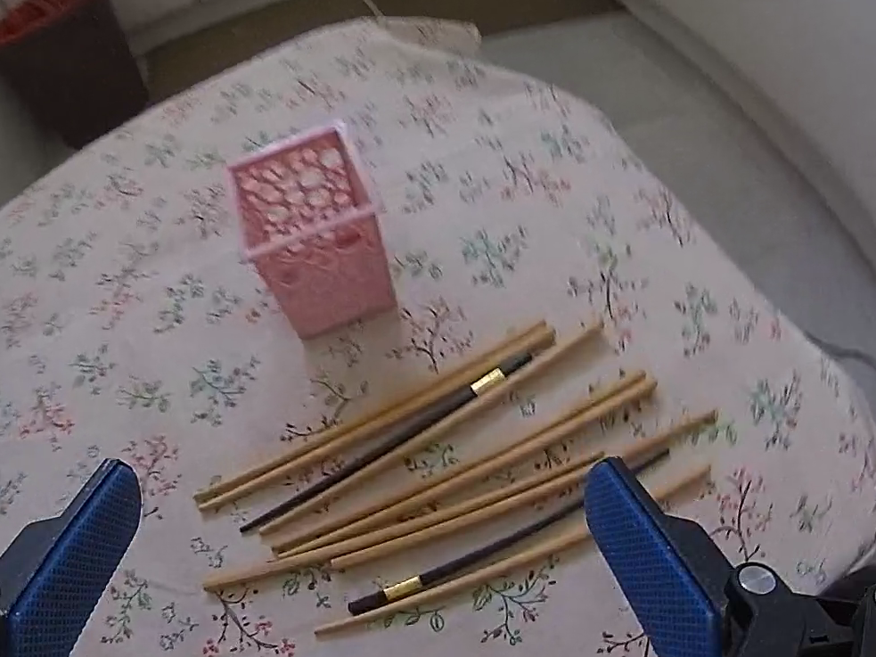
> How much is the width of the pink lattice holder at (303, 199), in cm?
7 centimeters
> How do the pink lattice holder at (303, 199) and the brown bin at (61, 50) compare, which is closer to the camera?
The pink lattice holder
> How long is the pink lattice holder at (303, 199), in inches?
5 inches
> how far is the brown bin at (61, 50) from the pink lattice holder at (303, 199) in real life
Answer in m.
0.76 meters
